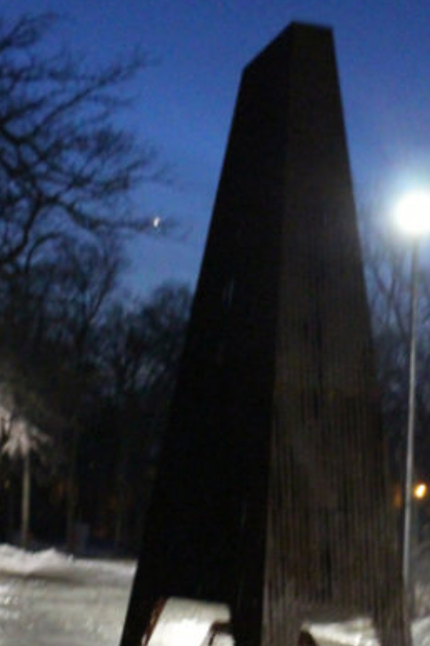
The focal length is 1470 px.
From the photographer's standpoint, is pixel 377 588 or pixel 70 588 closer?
pixel 377 588

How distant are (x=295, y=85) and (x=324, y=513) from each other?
4.07 m

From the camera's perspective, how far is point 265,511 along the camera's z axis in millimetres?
12778

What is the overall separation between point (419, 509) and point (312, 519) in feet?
167

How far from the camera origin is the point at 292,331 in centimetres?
1339

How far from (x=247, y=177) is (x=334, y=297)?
1657 mm

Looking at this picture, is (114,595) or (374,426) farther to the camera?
(114,595)

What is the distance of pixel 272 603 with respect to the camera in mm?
12563

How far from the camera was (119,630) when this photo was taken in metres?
30.8

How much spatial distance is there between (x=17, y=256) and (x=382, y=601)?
1204 cm

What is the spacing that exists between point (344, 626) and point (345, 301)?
72.4 feet

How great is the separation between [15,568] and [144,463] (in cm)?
2772

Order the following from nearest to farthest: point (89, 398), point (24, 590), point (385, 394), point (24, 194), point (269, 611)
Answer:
point (269, 611) → point (24, 194) → point (24, 590) → point (385, 394) → point (89, 398)

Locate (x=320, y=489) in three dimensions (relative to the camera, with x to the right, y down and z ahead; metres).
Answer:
(0.95, 1.49, 13.08)

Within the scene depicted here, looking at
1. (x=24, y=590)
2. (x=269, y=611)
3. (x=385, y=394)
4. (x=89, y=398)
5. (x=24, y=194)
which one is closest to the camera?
(x=269, y=611)

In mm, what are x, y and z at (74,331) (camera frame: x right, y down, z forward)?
(-6794, 421, 71473)

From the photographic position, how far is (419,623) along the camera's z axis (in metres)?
31.6

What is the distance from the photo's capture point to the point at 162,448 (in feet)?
49.0

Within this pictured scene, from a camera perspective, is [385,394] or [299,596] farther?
[385,394]

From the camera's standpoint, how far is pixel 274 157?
14.1m

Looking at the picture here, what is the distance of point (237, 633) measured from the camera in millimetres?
12779

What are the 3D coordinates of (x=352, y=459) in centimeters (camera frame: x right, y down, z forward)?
(125, 124, 1331)

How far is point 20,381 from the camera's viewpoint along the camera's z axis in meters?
45.3
